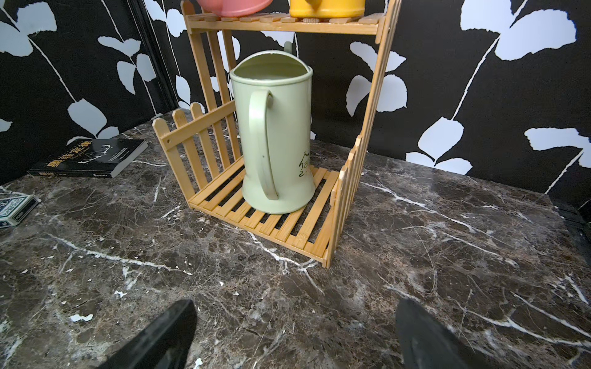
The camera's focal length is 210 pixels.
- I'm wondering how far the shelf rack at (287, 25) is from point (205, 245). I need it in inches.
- 12.8 inches
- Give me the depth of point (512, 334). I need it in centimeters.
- 25.5 centimeters
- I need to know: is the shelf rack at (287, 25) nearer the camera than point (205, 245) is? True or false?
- True
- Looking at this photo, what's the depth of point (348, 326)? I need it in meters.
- 0.264 meters
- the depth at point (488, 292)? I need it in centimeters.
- 29.1 centimeters
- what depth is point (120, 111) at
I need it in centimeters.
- 67.4 centimeters
